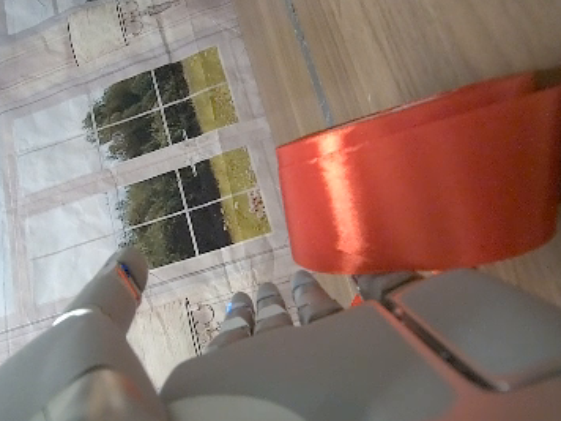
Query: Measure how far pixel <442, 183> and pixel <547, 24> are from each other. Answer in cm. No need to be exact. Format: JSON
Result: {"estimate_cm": 6}
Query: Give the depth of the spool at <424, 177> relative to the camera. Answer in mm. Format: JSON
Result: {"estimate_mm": 112}
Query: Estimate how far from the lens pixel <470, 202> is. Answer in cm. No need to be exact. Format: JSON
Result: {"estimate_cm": 11}
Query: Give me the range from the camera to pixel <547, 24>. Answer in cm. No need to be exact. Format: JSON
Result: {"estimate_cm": 14}
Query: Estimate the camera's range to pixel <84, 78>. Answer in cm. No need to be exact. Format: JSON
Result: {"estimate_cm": 63}
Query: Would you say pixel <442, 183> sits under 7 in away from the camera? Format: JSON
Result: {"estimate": true}
